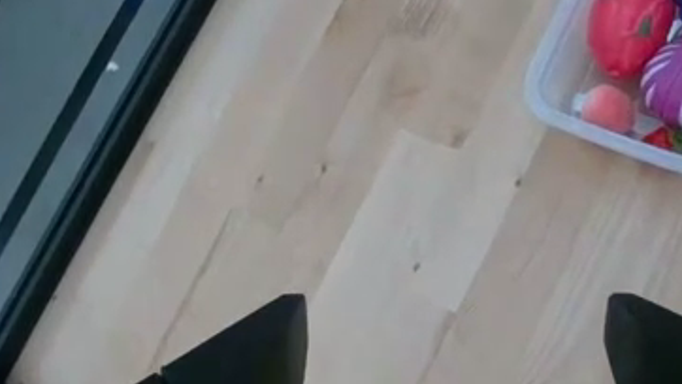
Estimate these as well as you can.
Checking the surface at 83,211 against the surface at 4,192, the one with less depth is the surface at 83,211.
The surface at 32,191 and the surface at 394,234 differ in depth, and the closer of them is the surface at 394,234.
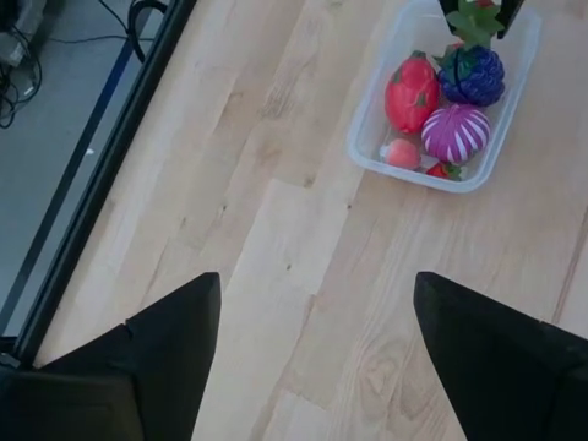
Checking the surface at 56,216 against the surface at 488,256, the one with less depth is the surface at 488,256.
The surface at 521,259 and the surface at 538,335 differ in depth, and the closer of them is the surface at 538,335.
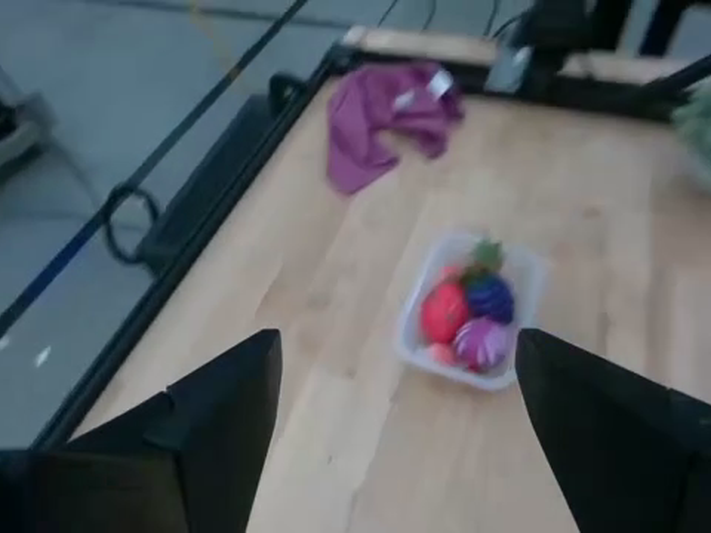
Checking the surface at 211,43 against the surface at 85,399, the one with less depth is the surface at 85,399.
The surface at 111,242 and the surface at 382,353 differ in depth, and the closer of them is the surface at 382,353.
